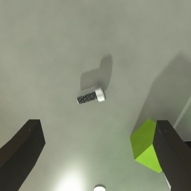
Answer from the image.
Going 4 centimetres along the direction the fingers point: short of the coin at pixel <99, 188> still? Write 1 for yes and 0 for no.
1
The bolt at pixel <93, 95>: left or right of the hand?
Left, as far as I can tell.
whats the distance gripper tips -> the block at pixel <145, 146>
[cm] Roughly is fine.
Estimated at 9 centimetres.
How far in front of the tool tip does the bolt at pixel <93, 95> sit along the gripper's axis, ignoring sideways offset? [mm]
71 millimetres forward.
